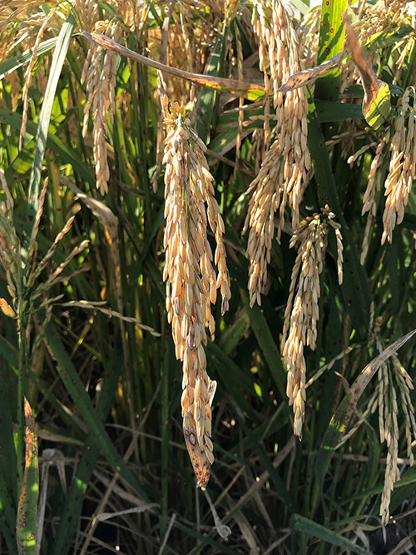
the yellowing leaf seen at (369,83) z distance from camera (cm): 44
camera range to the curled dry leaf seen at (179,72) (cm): 47
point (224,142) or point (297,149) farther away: point (224,142)
